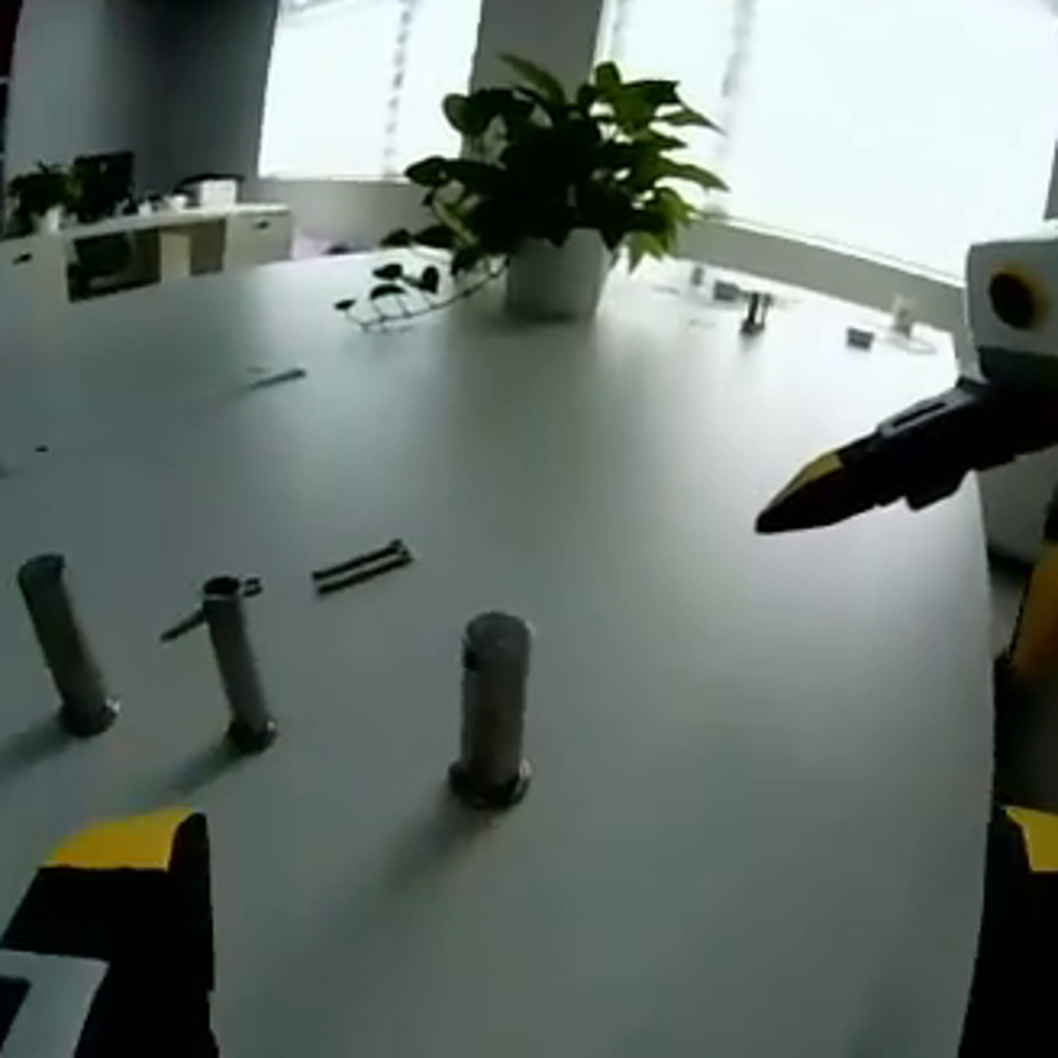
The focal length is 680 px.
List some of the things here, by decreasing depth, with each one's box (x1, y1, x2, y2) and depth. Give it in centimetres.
- potted green plant: [345, 55, 726, 319]; 77.3 cm
- metal cylindrical pin: [203, 577, 277, 752]; 20.7 cm
- metal cylindrical pin: [448, 613, 532, 810]; 20.2 cm
- metal cylindrical pin: [16, 555, 119, 735]; 19.1 cm

